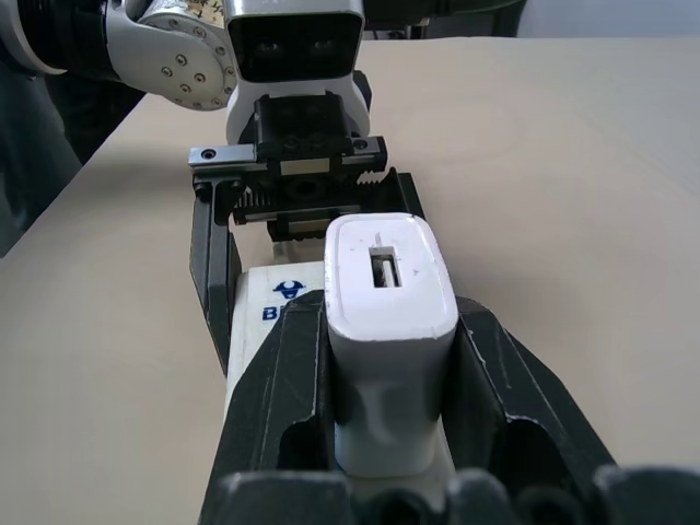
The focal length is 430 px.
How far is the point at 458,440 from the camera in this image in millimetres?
75

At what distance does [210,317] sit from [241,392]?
70 mm

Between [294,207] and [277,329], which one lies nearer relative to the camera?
[277,329]

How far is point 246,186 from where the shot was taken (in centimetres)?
16.3

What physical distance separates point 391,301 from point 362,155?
9.7 centimetres

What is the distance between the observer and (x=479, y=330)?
0.076m

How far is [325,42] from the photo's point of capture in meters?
0.140

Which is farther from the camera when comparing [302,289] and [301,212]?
[301,212]

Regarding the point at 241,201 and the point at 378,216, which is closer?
the point at 378,216

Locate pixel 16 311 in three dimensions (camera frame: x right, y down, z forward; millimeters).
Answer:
(-144, 21, 186)

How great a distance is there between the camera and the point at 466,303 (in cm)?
8.6

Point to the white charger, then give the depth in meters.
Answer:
(388, 318), 0.073 meters

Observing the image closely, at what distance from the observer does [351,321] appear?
0.073 meters

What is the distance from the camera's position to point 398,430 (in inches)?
3.28

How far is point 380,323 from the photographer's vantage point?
0.238ft

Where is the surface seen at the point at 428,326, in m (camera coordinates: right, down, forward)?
(0.014, 0.011, 0.072)

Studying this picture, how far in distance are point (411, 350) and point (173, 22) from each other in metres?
0.215

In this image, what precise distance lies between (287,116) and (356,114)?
0.035 m
